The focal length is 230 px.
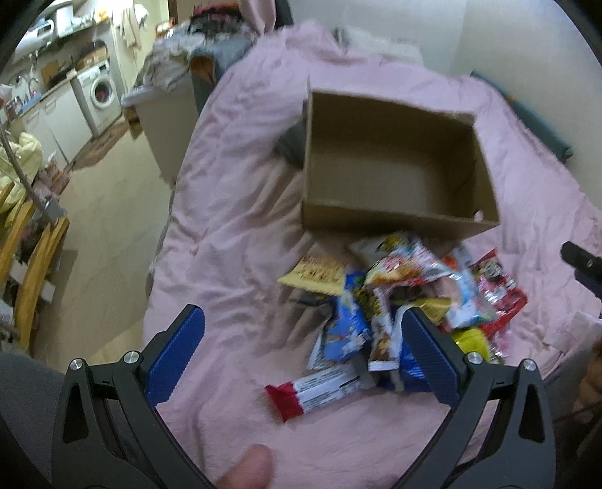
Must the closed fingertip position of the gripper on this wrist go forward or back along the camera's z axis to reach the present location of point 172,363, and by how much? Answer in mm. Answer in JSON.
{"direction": "back", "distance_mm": 58}

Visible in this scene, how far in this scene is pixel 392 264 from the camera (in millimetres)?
231

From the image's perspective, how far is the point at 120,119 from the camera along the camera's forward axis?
1676 millimetres

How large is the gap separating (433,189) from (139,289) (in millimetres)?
1045

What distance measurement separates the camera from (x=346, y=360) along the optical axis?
0.205 m

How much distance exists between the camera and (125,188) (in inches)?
42.51

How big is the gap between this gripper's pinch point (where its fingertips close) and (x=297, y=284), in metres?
0.065

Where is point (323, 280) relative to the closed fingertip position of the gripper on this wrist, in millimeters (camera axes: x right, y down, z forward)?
(19, 1, 82)

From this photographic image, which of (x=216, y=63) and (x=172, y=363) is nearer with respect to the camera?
(x=172, y=363)

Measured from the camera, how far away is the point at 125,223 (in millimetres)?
947

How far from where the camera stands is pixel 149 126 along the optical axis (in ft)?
2.262

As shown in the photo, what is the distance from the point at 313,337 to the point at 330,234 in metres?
0.141

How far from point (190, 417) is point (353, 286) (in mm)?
215

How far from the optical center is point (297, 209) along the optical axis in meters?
0.342

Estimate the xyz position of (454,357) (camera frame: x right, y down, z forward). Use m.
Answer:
(0.055, 0.042, 0.063)

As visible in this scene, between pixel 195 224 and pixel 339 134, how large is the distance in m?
0.279

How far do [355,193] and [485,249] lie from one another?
25.8cm

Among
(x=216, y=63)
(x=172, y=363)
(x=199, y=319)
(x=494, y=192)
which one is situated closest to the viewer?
(x=172, y=363)

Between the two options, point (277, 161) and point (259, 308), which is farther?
point (277, 161)

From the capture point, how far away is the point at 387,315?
192 mm

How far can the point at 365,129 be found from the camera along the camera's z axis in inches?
13.71

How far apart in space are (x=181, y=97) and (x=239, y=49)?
0.256 metres

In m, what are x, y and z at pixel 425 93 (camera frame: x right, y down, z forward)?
(0.501, -0.604, 0.700)

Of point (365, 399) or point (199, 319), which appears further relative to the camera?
point (365, 399)

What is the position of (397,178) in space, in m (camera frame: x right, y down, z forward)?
(0.160, -0.107, 0.356)

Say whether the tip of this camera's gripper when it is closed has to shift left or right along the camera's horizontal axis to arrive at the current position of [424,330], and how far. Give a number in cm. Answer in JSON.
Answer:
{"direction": "right", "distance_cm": 5.2}

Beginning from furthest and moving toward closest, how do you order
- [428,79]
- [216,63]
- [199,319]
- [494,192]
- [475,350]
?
[428,79]
[216,63]
[494,192]
[475,350]
[199,319]
